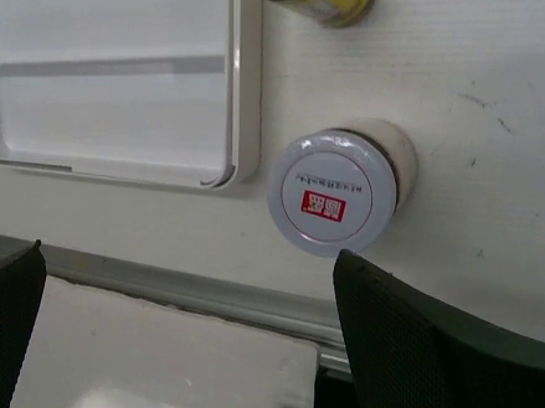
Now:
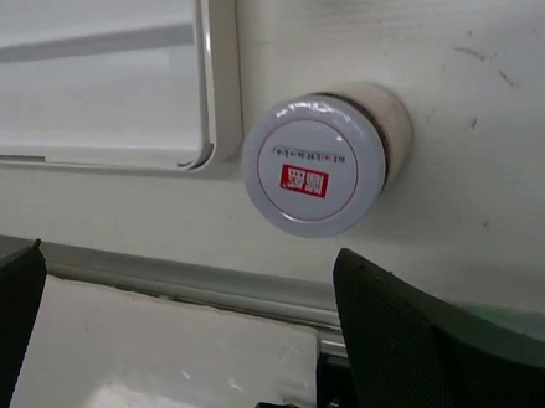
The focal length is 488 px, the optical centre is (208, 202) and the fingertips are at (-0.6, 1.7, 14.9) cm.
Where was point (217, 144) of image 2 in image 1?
[239, 166]
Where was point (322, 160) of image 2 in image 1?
[341, 188]
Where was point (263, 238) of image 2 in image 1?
[273, 256]
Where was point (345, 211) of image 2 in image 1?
[359, 235]
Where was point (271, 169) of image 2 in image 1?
[293, 193]
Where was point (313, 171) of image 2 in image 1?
[332, 198]
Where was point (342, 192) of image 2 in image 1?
[356, 218]
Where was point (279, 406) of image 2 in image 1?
out of view
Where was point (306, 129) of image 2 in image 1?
[328, 160]
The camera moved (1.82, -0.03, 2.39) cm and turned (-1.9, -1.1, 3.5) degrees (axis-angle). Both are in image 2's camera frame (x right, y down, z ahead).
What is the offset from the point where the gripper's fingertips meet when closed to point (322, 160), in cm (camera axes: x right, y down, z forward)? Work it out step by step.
Match in image 1: (341, 188)
Lens distortion: small
Without the rotation = (341, 188) rotated by (1.9, 1.1, -3.5) degrees = (350, 163)
Disparity in x = 350 - 322 = 28 px
Pixels from centre = 350 - 208 = 142 px
Depth = (focal length * move right - pixels from centre * move ahead) / disparity = (488 * 1.82 - 142 * 2.39) / 28 = (888.16 - 339.38) / 28 = 548.78 / 28 = 19.6 cm
Right of the camera = (x - centre x) * depth / focal length = (322 - 208) * 19.6 / 488 = 4.6 cm
Down from the camera = (y - centre y) * depth / focal length = (160 - 202) * 19.6 / 488 = -1.7 cm
From the fingertips = (right, down, depth) - fingertips = (4.6, -1.7, 19.6) - (-0.6, 1.7, 14.9) = (5.2, -3.4, 4.7) cm
If I closed now, would that point be between the fingertips? no
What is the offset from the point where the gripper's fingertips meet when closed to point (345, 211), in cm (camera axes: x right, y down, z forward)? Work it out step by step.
Match in image 1: (359, 235)
Lens distortion: small
Without the rotation = (359, 235) rotated by (1.9, 1.1, -3.5) degrees = (370, 209)
Disparity in x = 370 - 345 = 25 px
Pixels from centre = 370 - 208 = 162 px
Depth = (focal length * move right - pixels from centre * move ahead) / disparity = (488 * 1.82 - 162 * 2.39) / 25 = (888.16 - 387.18) / 25 = 500.98 / 25 = 20.0 cm
Right of the camera = (x - centre x) * depth / focal length = (345 - 208) * 20.0 / 488 = 5.6 cm
Down from the camera = (y - centre y) * depth / focal length = (211 - 202) * 20.0 / 488 = 0.4 cm
From the fingertips = (right, down, depth) - fingertips = (5.6, 0.4, 20.0) - (-0.6, 1.7, 14.9) = (6.2, -1.3, 5.1) cm
If I closed now, would that point be between the fingertips? no
